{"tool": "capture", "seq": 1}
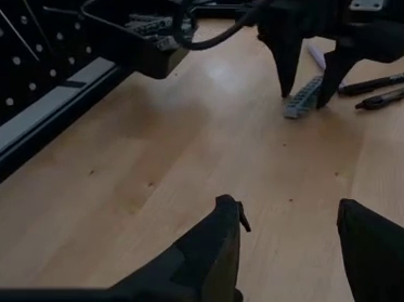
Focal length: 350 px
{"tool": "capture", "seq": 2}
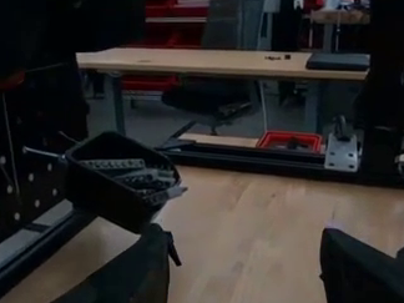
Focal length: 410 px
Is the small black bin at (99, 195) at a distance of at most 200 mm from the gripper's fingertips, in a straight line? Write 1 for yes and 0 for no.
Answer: 0
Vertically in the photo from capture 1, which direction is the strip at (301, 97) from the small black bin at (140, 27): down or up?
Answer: down
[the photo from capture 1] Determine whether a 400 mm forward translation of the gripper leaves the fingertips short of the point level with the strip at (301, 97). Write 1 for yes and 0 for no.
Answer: 0
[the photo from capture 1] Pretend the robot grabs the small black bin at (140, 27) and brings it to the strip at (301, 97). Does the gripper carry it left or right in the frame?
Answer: right
